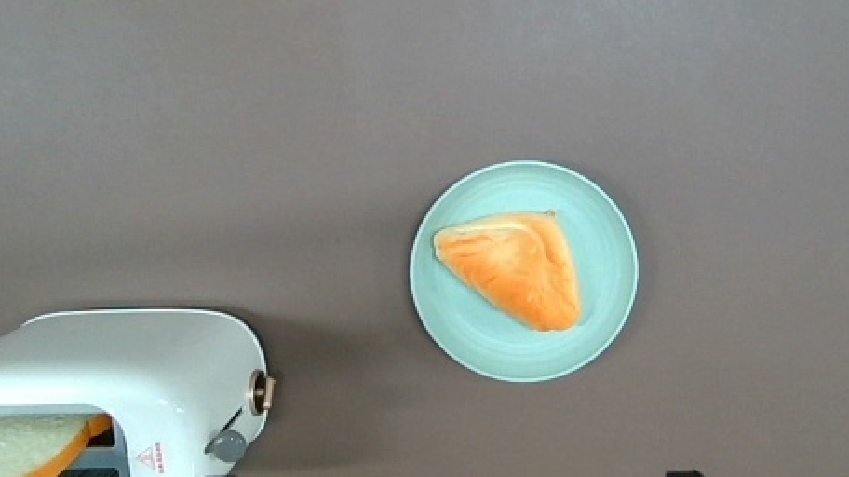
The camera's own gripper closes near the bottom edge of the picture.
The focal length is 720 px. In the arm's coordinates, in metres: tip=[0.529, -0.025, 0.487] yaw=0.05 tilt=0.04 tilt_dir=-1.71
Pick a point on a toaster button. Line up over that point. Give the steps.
Toaster button: at (228, 446)
Where the gripper would land: (501, 189)
Error right in the picture ≈ -0.202 m
Error up in the picture ≈ -0.168 m
Picture right, in the arm's axes = (cos(yaw), sin(yaw)) = (cos(0.05), sin(0.05)) = (0.999, 0.050)
Picture up, in the arm's axes = (-sin(yaw), cos(yaw)) = (-0.050, 0.999)
Move = error right × picture right + error up × picture up = -0.202 × (0.999, 0.050) + (-0.168) × (-0.050, 0.999) = (-0.193, -0.178) m
Goal = tip + move = (0.529, -0.025) + (-0.193, -0.178) = (0.336, -0.203) m
Distance to move = √((-0.193)² + (-0.178)²) = 0.263 m
Lined up before moving (within 0.02 m)? 0.263 ≥ 0.02, so no
